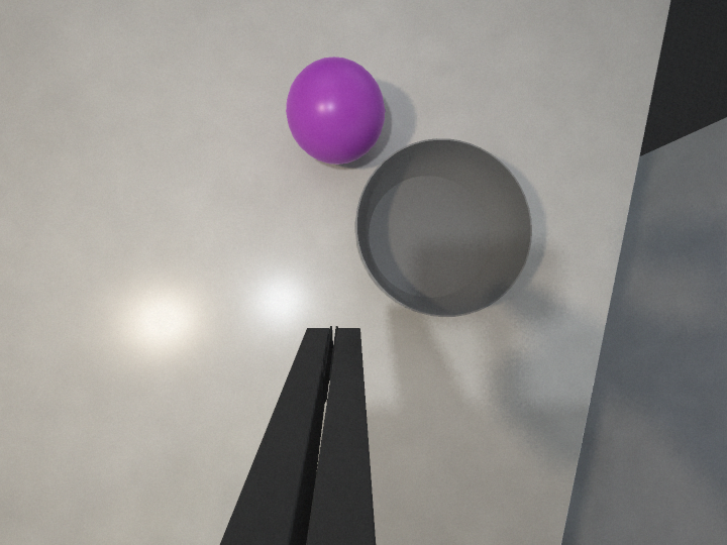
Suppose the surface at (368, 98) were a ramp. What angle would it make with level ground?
Approximately 37 deg.

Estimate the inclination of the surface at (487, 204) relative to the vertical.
Approximately 34 deg.

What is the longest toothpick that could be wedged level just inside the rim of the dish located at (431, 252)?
Approximately 12.5cm.

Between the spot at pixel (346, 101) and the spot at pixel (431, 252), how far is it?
Approximately 13.2cm.

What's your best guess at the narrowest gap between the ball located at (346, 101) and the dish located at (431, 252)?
Approximately 1.6cm.

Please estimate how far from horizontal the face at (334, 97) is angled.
Approximately 10 deg.

